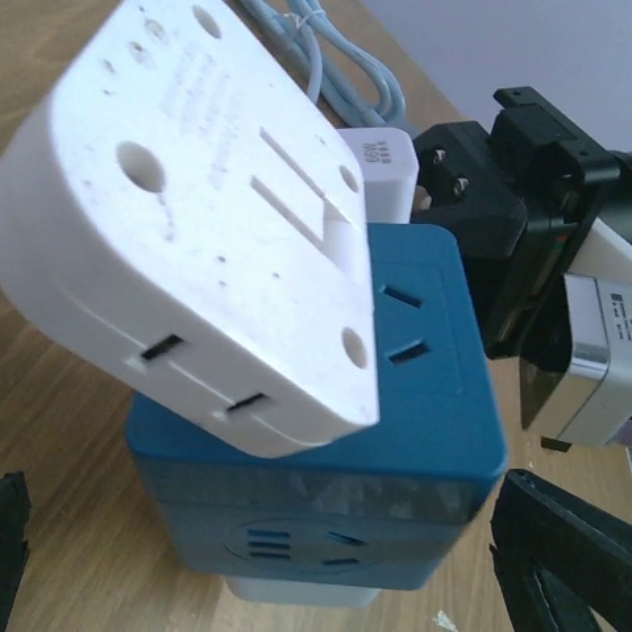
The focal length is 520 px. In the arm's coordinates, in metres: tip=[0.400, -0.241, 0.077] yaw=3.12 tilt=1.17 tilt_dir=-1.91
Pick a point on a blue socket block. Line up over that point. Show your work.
Blue socket block: at (364, 510)
Spot straight below the gripper: (258, 506)
Error right in the picture ≈ 0.004 m
Error up in the picture ≈ -0.005 m
Picture right, in the arm's axes = (cos(yaw), sin(yaw)) = (cos(3.12), sin(3.12)) = (-1.000, 0.022)
Picture up, in the arm's axes = (-sin(yaw), cos(yaw)) = (-0.022, -1.000)
Move = error right × picture right + error up × picture up = 0.004 × (-1.000, 0.022) + (-0.005) × (-0.022, -1.000) = (-0.004, 0.005) m
Target = tip + move = (0.400, -0.241) + (-0.004, 0.005) = (0.396, -0.236) m
Distance to move = √((-0.004)² + 0.005²) = 0.006 m
Already lined up (within 0.02 m)? 0.006 < 0.02, so yes
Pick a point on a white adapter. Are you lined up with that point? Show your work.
White adapter: at (173, 207)
Spot straight below the gripper: (258, 506)
Error right in the picture ≈ -0.043 m
Error up in the picture ≈ 0.013 m
Picture right, in the arm's axes = (cos(yaw), sin(yaw)) = (cos(3.12), sin(3.12)) = (-1.000, 0.022)
Picture up, in the arm's axes = (-sin(yaw), cos(yaw)) = (-0.022, -1.000)
Move = error right × picture right + error up × picture up = -0.043 × (-1.000, 0.022) + 0.013 × (-0.022, -1.000) = (0.043, -0.014) m
Target = tip + move = (0.400, -0.241) + (0.043, -0.014) = (0.443, -0.255) m
Distance to move = √(0.043² + (-0.014)²) = 0.045 m
Lined up (within 0.02 m)? 0.045 ≥ 0.02, so no
